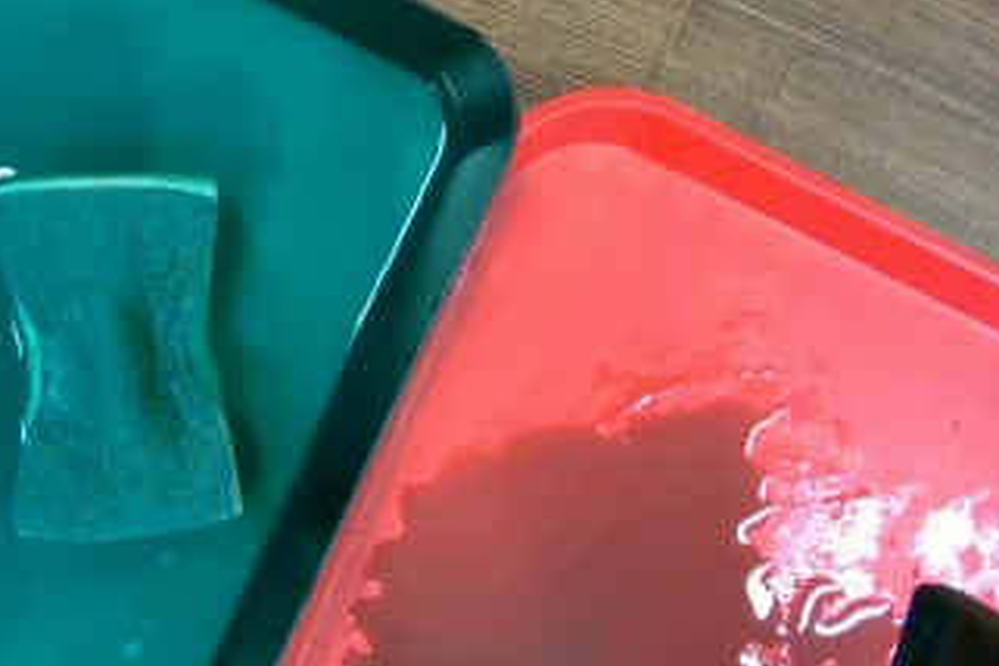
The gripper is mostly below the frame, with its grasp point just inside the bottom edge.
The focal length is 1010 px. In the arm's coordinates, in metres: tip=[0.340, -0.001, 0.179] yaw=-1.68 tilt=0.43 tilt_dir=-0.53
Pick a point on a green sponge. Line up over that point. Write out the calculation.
Green sponge: at (98, 238)
Spot straight below the gripper: (265, 363)
Error right in the picture ~ -0.042 m
Error up in the picture ~ 0.036 m
Picture right, in the arm's axes = (cos(yaw), sin(yaw)) = (cos(-1.68), sin(-1.68)) = (-0.109, -0.994)
Picture up, in the arm's axes = (-sin(yaw), cos(yaw)) = (0.994, -0.109)
Move = error right * picture right + error up * picture up = -0.042 * (-0.109, -0.994) + 0.036 * (0.994, -0.109) = (0.040, 0.038) m
Goal = tip + move = (0.340, -0.001) + (0.040, 0.038) = (0.380, 0.037) m
Length of the move = sqrt(0.040**2 + 0.038**2) = 0.055 m
Lined up to begin with (within 0.02 m)? 0.055 >= 0.02, so no
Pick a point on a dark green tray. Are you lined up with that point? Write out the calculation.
Dark green tray: at (132, 35)
Spot straight below the gripper: (265, 363)
Error right in the picture ~ -0.035 m
Error up in the picture ~ 0.088 m
Picture right, in the arm's axes = (cos(yaw), sin(yaw)) = (cos(-1.68), sin(-1.68)) = (-0.109, -0.994)
Picture up, in the arm's axes = (-sin(yaw), cos(yaw)) = (0.994, -0.109)
Move = error right * picture right + error up * picture up = -0.035 * (-0.109, -0.994) + 0.088 * (0.994, -0.109) = (0.091, 0.025) m
Goal = tip + move = (0.340, -0.001) + (0.091, 0.025) = (0.431, 0.024) m
Length of the move = sqrt(0.091**2 + 0.025**2) = 0.094 m
Lined up (within 0.02 m)? 0.094 >= 0.02, so no
